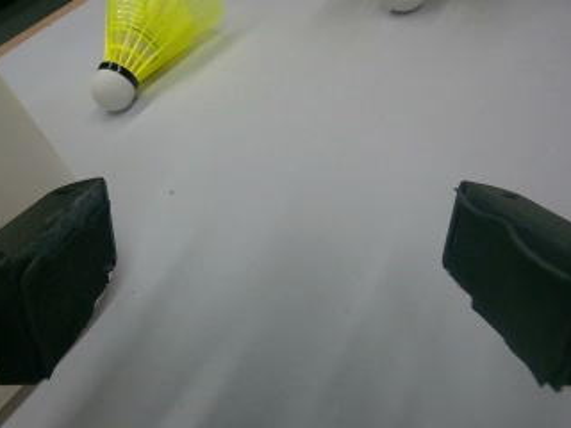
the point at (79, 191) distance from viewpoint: 8.6 cm
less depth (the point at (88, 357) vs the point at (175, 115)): the point at (88, 357)
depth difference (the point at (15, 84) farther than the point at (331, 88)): 8.0 cm
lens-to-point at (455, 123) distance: 18.7 cm
